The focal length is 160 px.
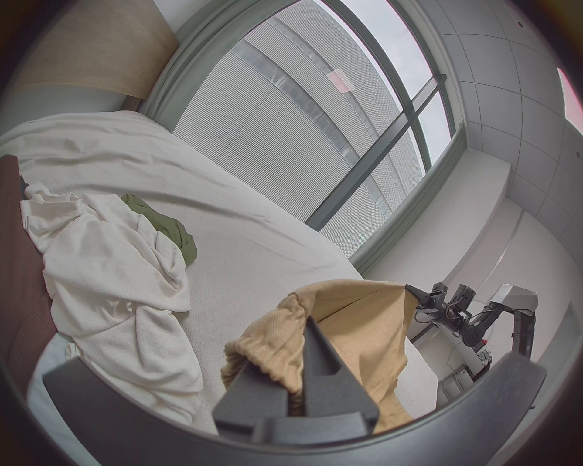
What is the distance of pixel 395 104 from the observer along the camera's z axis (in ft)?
3.640

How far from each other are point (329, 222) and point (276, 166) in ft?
2.387

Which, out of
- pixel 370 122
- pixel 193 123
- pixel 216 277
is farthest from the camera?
pixel 370 122

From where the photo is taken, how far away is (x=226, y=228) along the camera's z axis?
40.4cm

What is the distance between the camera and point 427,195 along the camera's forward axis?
5.290ft

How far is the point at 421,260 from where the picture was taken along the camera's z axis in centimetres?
156.2

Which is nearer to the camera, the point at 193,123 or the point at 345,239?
the point at 193,123

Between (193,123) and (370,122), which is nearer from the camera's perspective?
(193,123)

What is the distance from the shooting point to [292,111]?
955 mm

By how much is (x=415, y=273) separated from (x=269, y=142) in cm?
207.5

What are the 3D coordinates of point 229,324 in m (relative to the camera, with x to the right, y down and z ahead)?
(-0.091, 0.136, 0.206)

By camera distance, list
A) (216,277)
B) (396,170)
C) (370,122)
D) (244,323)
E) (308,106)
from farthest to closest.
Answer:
(396,170), (370,122), (308,106), (216,277), (244,323)

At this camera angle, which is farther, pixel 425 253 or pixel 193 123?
pixel 425 253

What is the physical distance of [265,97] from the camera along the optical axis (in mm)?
849

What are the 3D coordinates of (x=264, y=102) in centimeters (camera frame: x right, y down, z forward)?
(-17.5, -88.2, 86.6)

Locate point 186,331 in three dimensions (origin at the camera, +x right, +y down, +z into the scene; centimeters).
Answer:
(-12.9, 12.1, 15.3)

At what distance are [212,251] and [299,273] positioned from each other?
0.287m

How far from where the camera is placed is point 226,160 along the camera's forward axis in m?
0.990

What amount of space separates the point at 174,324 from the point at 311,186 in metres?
1.355

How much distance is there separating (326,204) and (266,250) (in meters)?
1.106

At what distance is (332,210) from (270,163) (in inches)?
26.52

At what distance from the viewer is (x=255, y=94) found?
81.6 centimetres

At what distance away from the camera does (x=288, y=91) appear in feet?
2.846
